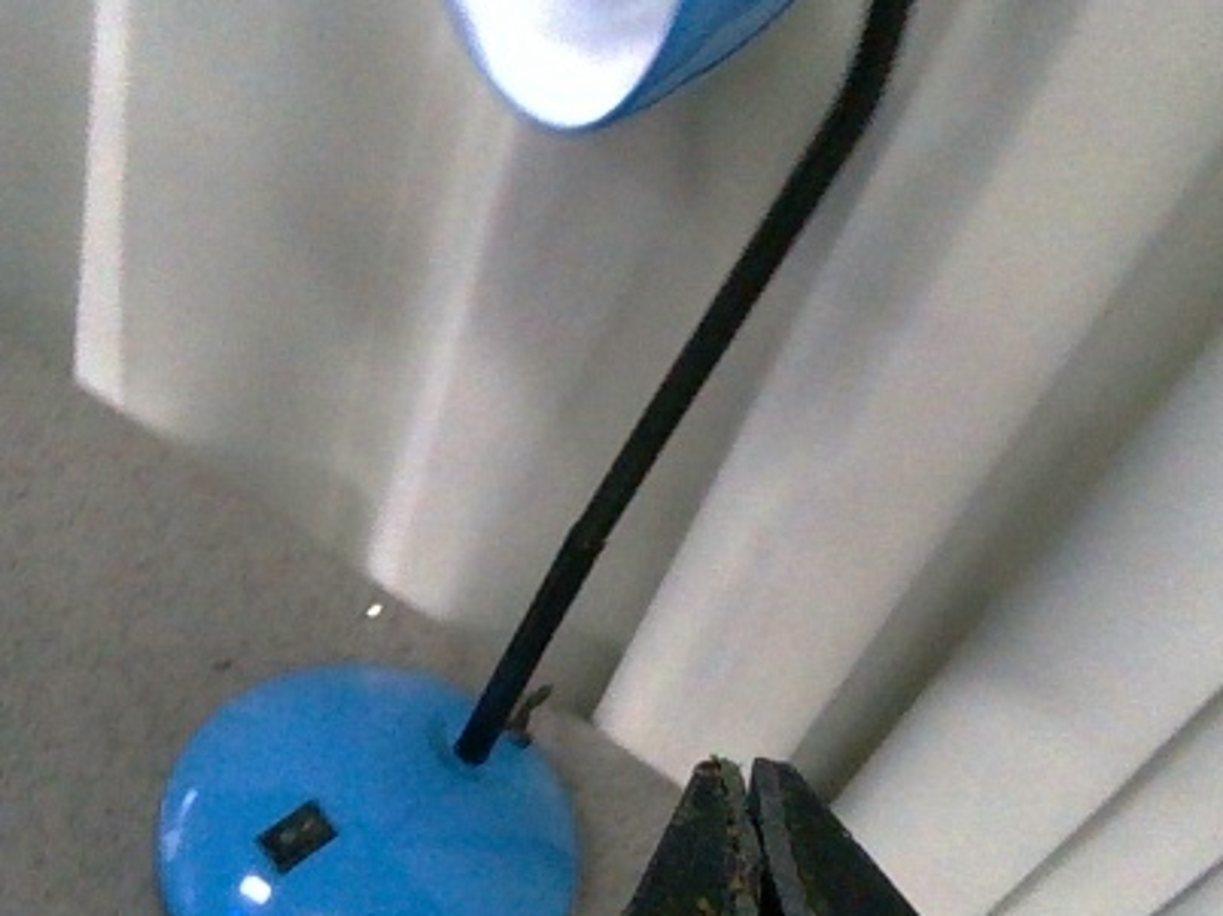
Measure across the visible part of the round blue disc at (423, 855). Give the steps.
True size ≈ 13.9 cm
Endpoints: (159, 855), (576, 855)
Size in pixels = 576 - 159 = 417 px
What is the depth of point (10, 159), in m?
0.533
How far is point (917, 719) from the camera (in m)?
0.440
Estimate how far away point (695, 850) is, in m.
0.085
